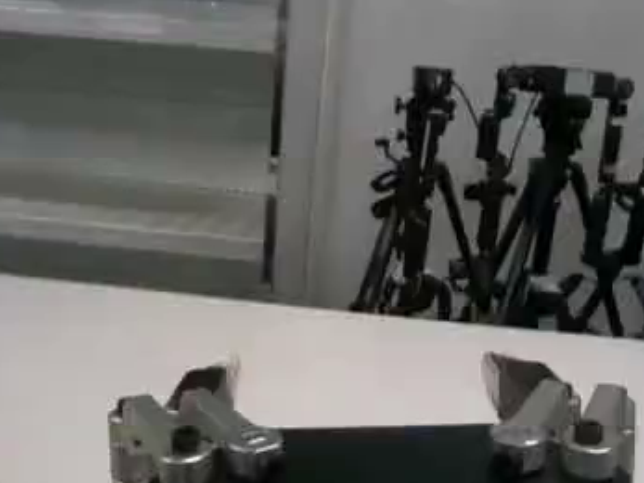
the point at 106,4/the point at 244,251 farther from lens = point at 106,4
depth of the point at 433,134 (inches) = 40.6
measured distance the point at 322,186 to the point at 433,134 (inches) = 22.7
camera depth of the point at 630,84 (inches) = 47.1
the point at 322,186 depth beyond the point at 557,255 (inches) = 10.1
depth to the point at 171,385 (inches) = 18.7
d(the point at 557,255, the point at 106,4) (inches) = 45.9
